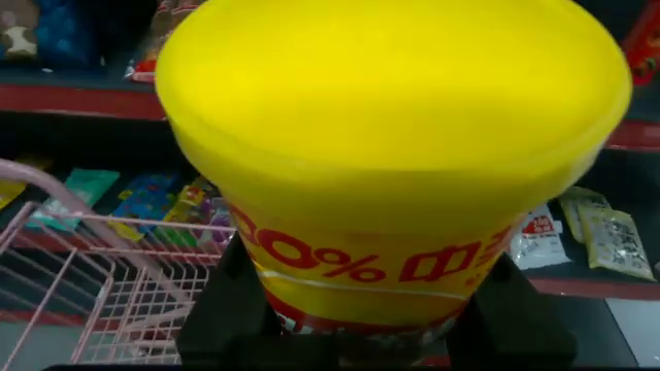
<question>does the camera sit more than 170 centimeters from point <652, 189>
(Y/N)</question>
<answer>N</answer>
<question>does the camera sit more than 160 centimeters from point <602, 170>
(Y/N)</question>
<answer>N</answer>
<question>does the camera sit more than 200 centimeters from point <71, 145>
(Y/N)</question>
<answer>N</answer>
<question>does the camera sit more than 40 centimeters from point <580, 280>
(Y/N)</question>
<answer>Y</answer>
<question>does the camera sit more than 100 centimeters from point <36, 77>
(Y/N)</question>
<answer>N</answer>
